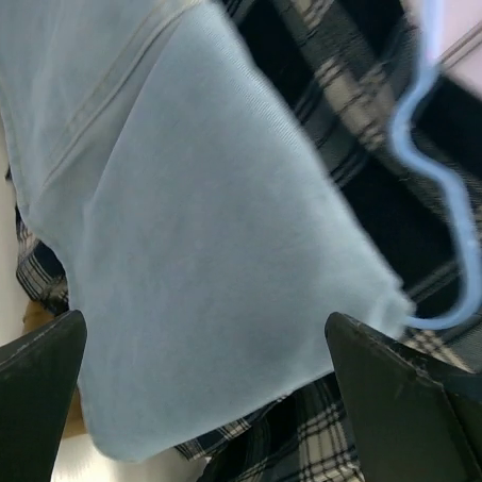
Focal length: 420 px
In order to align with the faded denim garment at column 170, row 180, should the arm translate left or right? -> left
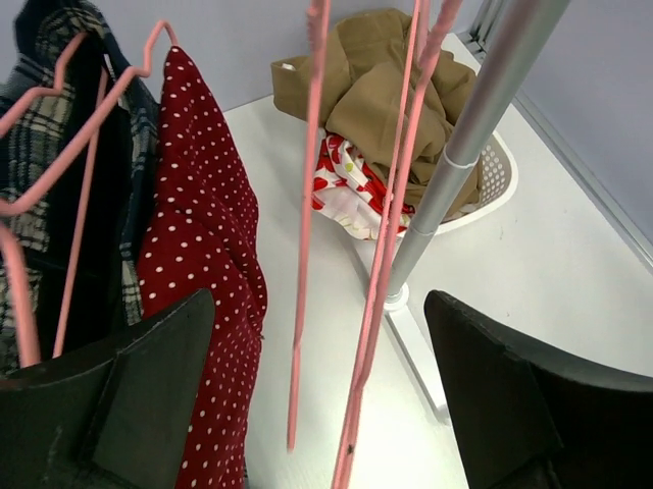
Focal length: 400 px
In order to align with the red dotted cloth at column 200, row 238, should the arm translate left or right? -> left
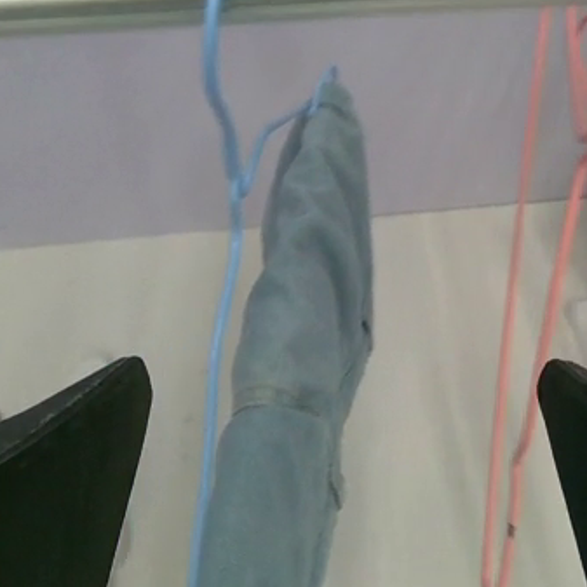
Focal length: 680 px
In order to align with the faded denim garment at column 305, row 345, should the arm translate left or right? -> left
